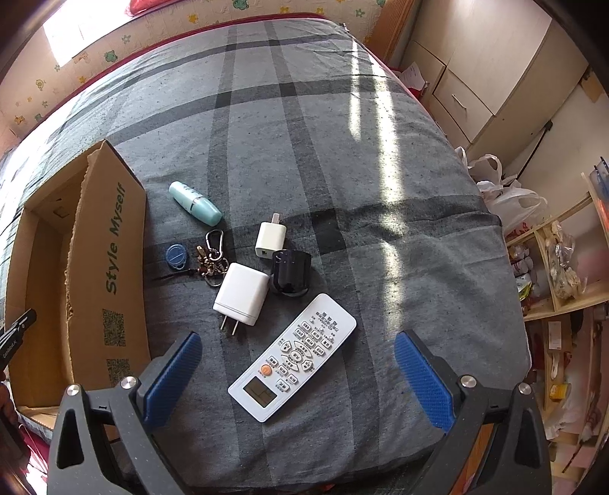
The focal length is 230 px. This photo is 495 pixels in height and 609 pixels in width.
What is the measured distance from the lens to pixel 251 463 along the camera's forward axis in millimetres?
172

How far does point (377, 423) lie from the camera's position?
0.609 feet

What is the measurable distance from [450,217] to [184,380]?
0.308 metres

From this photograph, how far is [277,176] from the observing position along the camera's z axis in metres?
0.270

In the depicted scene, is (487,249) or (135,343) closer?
(135,343)

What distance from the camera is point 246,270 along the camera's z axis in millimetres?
216

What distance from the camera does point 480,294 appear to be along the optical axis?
8.36 inches

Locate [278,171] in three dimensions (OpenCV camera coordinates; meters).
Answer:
(-0.027, -0.113, 0.273)

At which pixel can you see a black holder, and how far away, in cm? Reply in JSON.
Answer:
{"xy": [290, 272], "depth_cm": 20.9}

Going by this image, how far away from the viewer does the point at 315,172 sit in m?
0.272

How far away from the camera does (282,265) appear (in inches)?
8.23

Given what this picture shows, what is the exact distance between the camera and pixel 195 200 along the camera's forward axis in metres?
0.243

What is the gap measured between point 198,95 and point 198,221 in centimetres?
29.6

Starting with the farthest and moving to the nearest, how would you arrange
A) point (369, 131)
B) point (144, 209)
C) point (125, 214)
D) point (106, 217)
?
point (369, 131) → point (144, 209) → point (125, 214) → point (106, 217)

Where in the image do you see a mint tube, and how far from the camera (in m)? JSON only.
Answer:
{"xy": [195, 203], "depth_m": 0.242}

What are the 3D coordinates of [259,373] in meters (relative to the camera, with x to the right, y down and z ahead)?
(-0.037, 0.100, 0.195)

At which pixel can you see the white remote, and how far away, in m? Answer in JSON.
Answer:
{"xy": [293, 355], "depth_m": 0.198}

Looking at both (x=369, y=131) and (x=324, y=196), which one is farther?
(x=369, y=131)

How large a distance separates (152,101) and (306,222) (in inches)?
18.09

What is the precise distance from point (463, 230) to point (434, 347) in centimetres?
14.8
